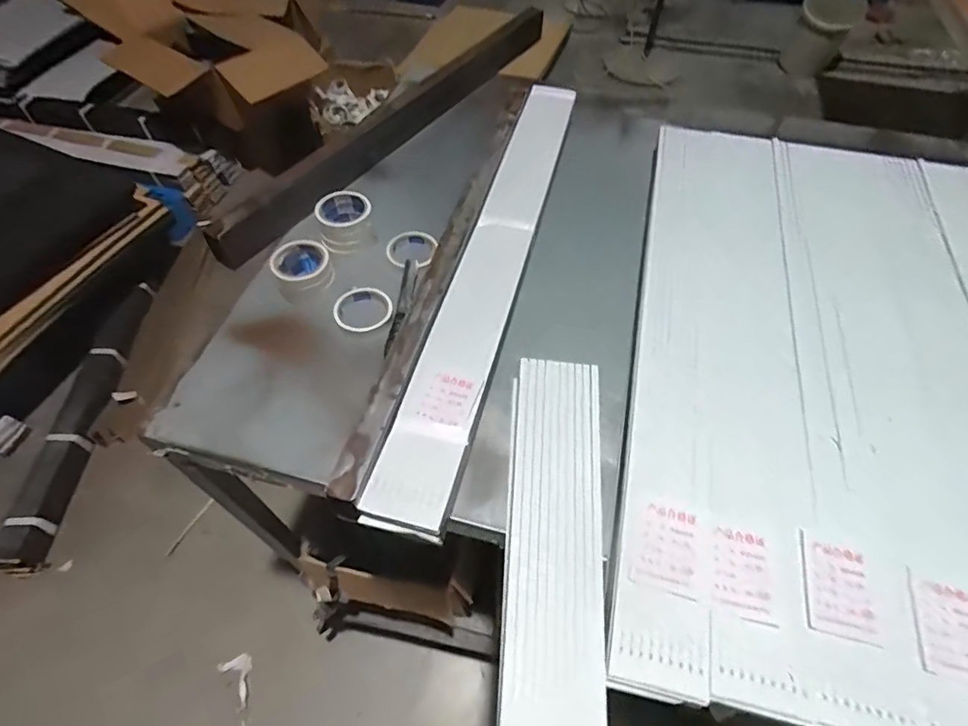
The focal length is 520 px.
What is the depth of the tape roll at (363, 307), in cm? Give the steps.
Edges: (333, 309), (393, 309)
Physical size ≈ 9.8 cm
Size in the image = 393 − 333 = 60 px
Distance from the camera = focal length × physical size ÷ size in the image = 520 × 9.8 ÷ 60 = 84.9 cm
